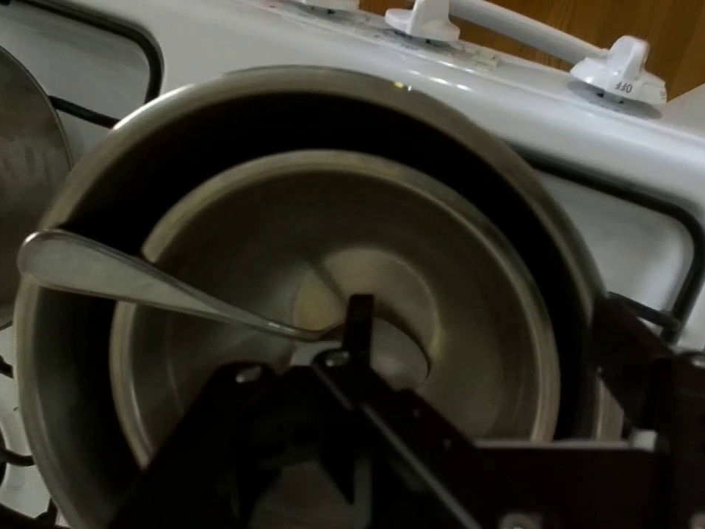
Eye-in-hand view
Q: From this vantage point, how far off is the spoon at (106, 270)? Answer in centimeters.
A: That's 16.6 cm.
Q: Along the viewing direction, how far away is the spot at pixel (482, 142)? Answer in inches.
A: The camera is 6.0 in from the spot at pixel (482, 142).
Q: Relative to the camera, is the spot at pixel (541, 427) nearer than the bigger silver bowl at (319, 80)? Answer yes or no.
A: No
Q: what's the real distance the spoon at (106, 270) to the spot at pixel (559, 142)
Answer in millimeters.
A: approx 242 mm
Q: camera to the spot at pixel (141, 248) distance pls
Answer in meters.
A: Estimated at 0.185 m.
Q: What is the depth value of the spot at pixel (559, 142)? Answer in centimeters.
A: Roughly 29.7 cm.
